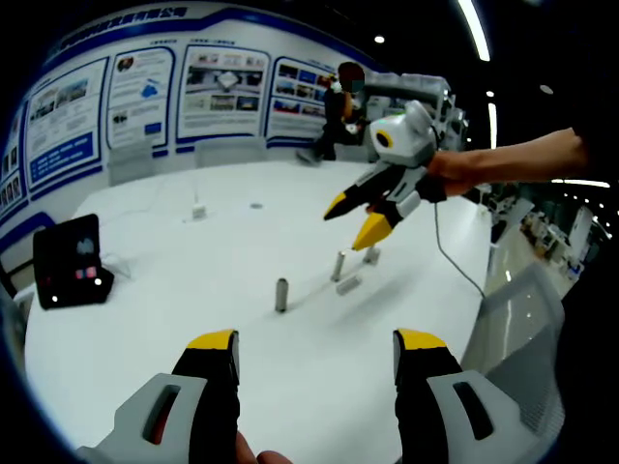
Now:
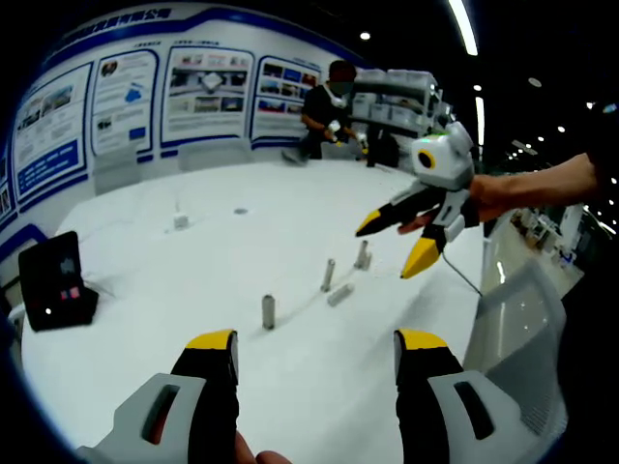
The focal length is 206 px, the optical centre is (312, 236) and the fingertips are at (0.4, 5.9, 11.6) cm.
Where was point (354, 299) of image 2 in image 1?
[362, 290]
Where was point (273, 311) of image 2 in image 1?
[286, 296]
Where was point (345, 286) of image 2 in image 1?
[354, 277]
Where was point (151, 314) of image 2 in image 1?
[166, 296]
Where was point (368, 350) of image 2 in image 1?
[374, 338]
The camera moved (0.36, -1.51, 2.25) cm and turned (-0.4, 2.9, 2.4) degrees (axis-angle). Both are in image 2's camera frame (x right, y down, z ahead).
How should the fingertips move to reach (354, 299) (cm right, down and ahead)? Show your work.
In image 1: (362, 290)
Lens distortion: too large to triangulate
Depth ≈ 31.5 cm
Right of the camera ≈ 6.8 cm
Down from the camera ≈ 10.2 cm
From the fingertips = (right, down, depth) - fingertips = (6.8, 10.2, 31.5) - (0.4, 5.9, 11.6) = (6.4, 4.3, 19.9) cm
Between the fingers? no
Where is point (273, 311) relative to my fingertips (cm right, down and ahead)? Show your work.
In image 1: (286, 296)
Lens distortion: too large to triangulate
Depth ≈ 23.3 cm
Right of the camera ≈ -4.8 cm
Down from the camera ≈ 9.0 cm
From the fingertips = (right, down, depth) - fingertips = (-4.8, 9.0, 23.3) - (0.4, 5.9, 11.6) = (-5.2, 3.1, 11.7) cm
Between the fingers? no
